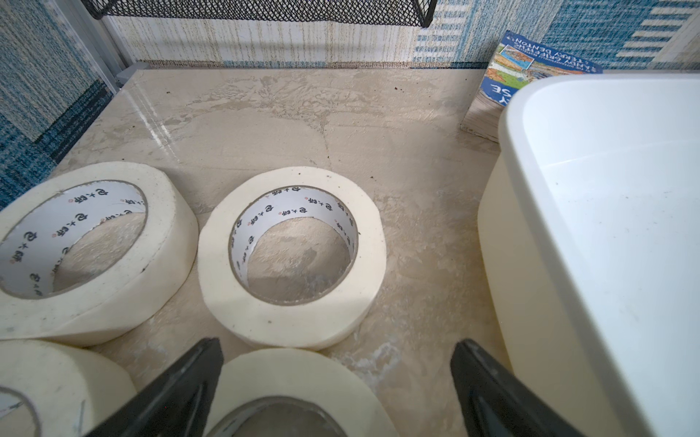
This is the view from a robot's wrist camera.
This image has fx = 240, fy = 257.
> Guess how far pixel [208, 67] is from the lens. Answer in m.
0.364 metres
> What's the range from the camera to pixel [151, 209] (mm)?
160 millimetres
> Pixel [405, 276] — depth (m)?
0.175 metres
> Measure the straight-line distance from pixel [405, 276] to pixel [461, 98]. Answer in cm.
24.8 centimetres
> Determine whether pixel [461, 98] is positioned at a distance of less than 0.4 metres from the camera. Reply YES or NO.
YES
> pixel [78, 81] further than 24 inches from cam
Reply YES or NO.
NO
